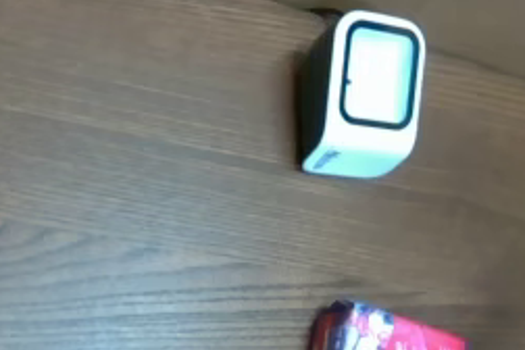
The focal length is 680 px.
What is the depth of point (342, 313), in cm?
54.2
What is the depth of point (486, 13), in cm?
63.8
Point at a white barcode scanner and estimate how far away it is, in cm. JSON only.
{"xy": [361, 76], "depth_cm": 55.4}
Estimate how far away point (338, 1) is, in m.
0.632
